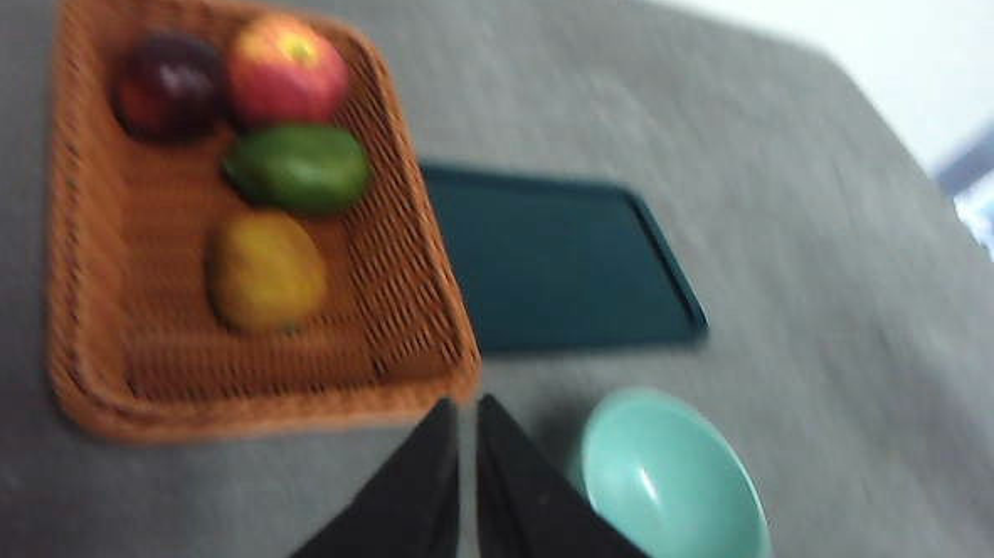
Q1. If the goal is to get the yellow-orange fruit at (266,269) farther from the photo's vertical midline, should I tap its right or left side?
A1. right

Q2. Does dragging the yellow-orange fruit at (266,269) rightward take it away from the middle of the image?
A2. no

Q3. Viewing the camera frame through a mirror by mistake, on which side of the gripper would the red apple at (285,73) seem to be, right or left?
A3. right

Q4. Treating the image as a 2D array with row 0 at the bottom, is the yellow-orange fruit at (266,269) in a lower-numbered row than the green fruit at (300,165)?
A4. yes

